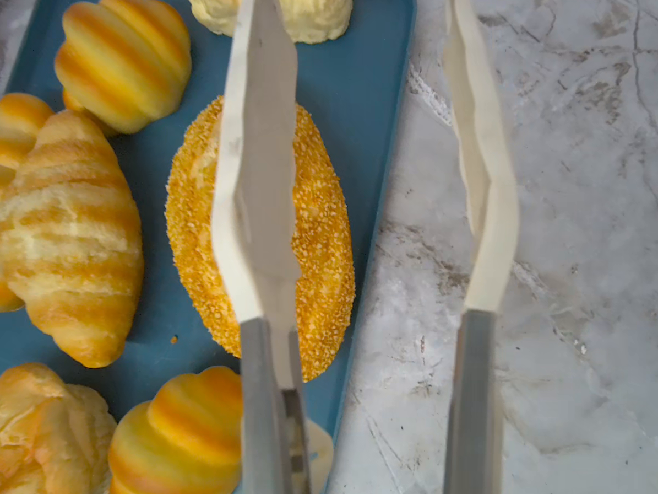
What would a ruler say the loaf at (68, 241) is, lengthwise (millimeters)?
120
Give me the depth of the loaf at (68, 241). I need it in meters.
0.192
